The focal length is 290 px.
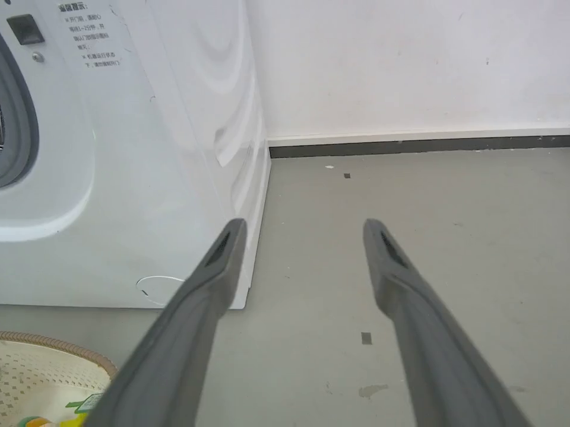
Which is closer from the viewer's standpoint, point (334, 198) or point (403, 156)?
point (334, 198)

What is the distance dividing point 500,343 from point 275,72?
73.6cm

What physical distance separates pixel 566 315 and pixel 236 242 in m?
0.655

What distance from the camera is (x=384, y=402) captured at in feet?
1.406

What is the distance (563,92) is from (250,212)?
0.845 m

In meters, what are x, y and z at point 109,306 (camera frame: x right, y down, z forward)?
(-0.330, 0.175, 0.558)

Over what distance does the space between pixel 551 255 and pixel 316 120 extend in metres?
0.621

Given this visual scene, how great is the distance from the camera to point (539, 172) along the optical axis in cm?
72.2

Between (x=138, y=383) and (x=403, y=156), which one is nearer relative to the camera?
(x=138, y=383)

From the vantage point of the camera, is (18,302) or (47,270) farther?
(18,302)

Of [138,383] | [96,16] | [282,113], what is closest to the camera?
[138,383]

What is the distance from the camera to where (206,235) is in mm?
384

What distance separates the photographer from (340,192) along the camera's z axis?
2.506ft

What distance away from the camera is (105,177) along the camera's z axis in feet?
1.058

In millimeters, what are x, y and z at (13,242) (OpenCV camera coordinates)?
(-390, 41, 424)

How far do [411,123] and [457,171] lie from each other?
18.0 centimetres

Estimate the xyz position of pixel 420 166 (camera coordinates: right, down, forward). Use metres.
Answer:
(0.377, -0.132, 0.796)

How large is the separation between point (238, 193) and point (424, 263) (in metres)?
0.397

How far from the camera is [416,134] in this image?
31.14 inches

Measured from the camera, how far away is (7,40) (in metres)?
0.247

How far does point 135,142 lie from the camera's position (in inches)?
11.35

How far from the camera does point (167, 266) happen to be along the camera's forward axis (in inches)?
17.39

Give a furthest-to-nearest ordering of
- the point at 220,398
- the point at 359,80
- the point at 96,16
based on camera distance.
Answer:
1. the point at 359,80
2. the point at 220,398
3. the point at 96,16
